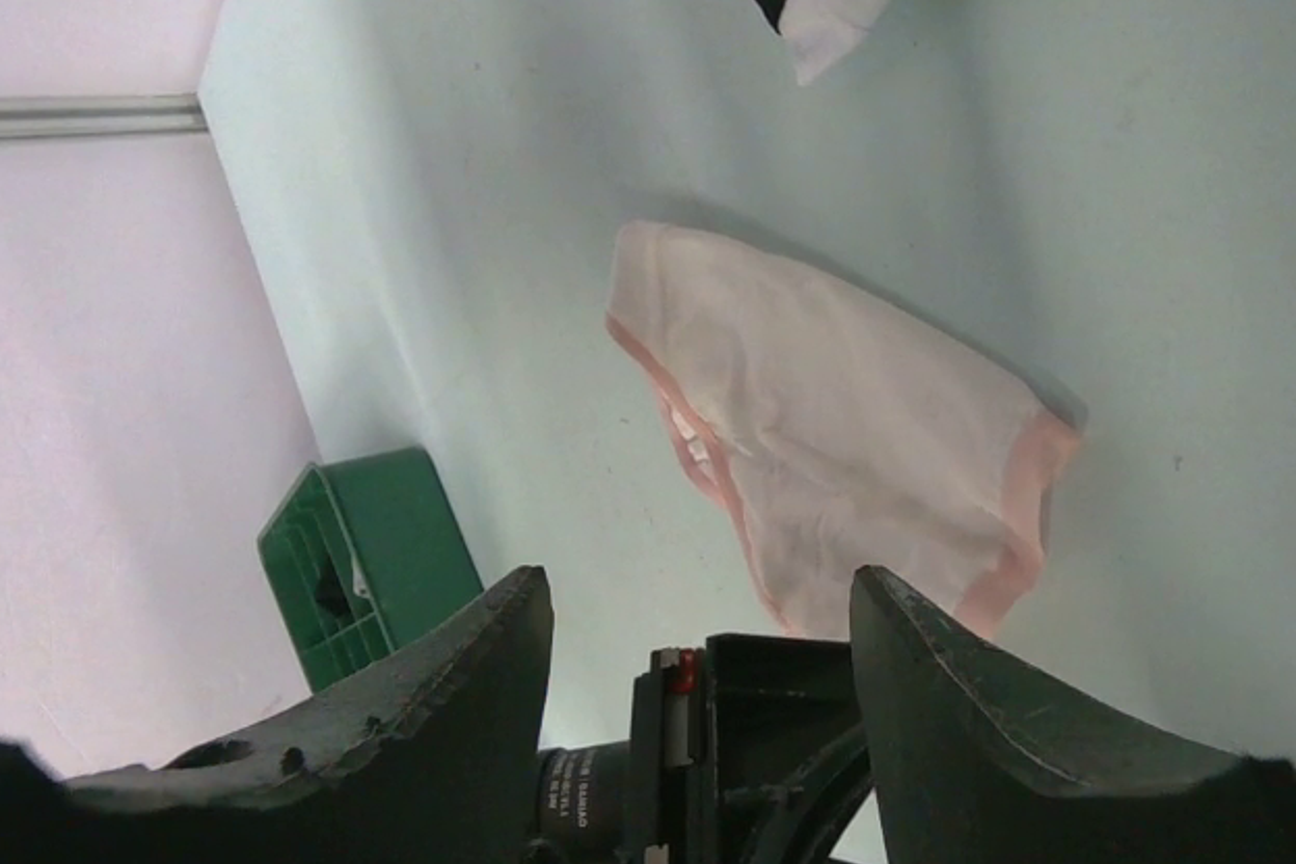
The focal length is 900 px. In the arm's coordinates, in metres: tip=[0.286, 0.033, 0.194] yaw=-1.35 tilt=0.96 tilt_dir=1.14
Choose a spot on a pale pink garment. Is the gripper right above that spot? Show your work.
Pale pink garment: at (877, 451)
Spot straight below the gripper: (1172, 387)
Gap right in the picture ~ -0.105 m
Gap up in the picture ~ -0.048 m
Picture right, in the arm's axes = (cos(yaw), sin(yaw)) = (cos(-1.35), sin(-1.35)) = (0.219, -0.976)
Picture up, in the arm's axes = (-sin(yaw), cos(yaw)) = (0.976, 0.219)
Move = gap right * picture right + gap up * picture up = -0.105 * (0.219, -0.976) + (-0.048) * (0.976, 0.219) = (-0.070, 0.092) m
Goal = tip + move = (0.286, 0.033) + (-0.070, 0.092) = (0.216, 0.125) m
Length of the move = sqrt((-0.070)**2 + 0.092**2) = 0.116 m
Lined up (within 0.02 m)? 0.116 >= 0.02, so no
